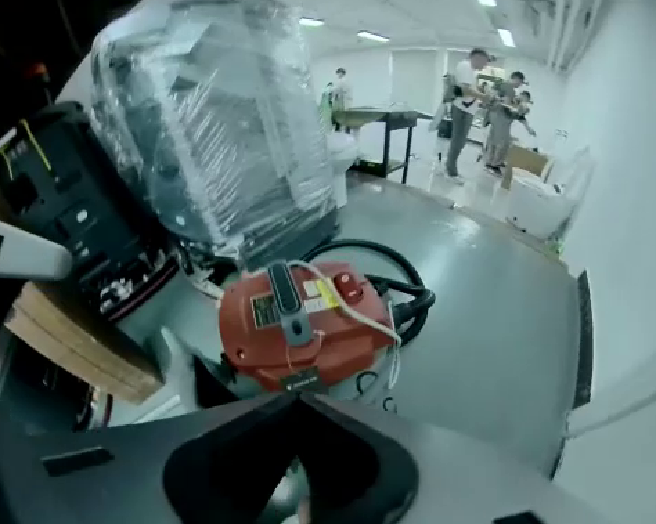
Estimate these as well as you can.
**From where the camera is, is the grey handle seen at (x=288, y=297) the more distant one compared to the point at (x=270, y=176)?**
no

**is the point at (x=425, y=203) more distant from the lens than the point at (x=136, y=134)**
yes

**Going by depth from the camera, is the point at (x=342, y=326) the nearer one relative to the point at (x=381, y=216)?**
yes

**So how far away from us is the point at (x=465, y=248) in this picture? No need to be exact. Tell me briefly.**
107 centimeters or so.

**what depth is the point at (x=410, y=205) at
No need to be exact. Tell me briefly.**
Somewhere near 143 centimeters.

